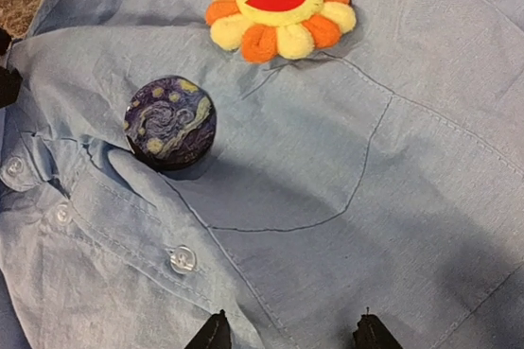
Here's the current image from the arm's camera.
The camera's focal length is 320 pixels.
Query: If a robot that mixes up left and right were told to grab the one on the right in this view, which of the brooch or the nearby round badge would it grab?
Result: The nearby round badge.
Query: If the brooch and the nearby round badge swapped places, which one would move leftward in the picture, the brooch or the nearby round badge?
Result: The brooch.
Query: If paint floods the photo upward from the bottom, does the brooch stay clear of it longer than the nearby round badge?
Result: Yes.
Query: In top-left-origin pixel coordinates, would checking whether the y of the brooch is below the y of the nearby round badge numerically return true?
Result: Yes.
